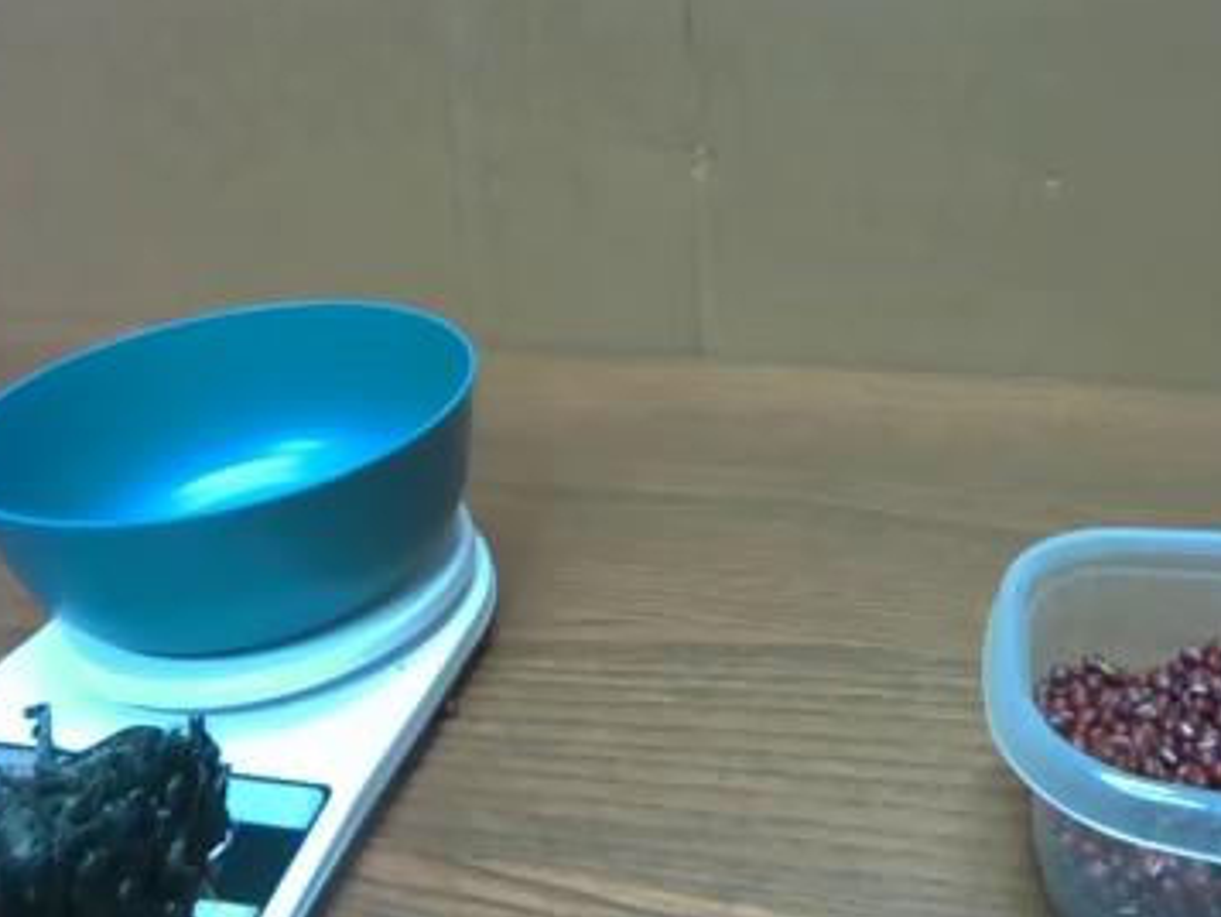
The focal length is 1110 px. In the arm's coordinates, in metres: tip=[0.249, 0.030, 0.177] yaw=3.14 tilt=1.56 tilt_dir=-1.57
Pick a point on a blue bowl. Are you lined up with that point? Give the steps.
Blue bowl: pixel (206, 477)
Going straight down, the gripper lands: below the image
Error right in the image: about -0.225 m
Error up in the image: about 0.311 m
Image right, in the arm's axes = (cos(yaw), sin(yaw)) = (cos(3.14), sin(3.14)) = (-1.000, 0.002)
Image up, in the arm's axes = (-sin(yaw), cos(yaw)) = (-0.002, -1.000)
Move = error right * image right + error up * image up = -0.225 * (-1.000, 0.002) + 0.311 * (-0.002, -1.000) = (0.224, -0.311) m
New position = tip + move = (0.249, 0.030) + (0.224, -0.311) = (0.473, -0.281) m
Length of the move = sqrt(0.224^2 + (-0.311)^2) = 0.383 m
Lined up (within 0.02 m)? 0.383 >= 0.02, so no
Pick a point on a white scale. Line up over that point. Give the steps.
White scale: pixel (319, 706)
Going straight down, the gripper lands: below the image
Error right in the image: about -0.143 m
Error up in the image: about 0.202 m
Image right, in the arm's axes = (cos(yaw), sin(yaw)) = (cos(3.14), sin(3.14)) = (-1.000, 0.002)
Image up, in the arm's axes = (-sin(yaw), cos(yaw)) = (-0.002, -1.000)
Move = error right * image right + error up * image up = -0.143 * (-1.000, 0.002) + 0.202 * (-0.002, -1.000) = (0.143, -0.202) m
New position = tip + move = (0.249, 0.030) + (0.143, -0.202) = (0.392, -0.172) m
Length of the move = sqrt(0.143^2 + (-0.202)^2) = 0.247 m
Already lined up (within 0.02 m)? 0.247 >= 0.02, so no
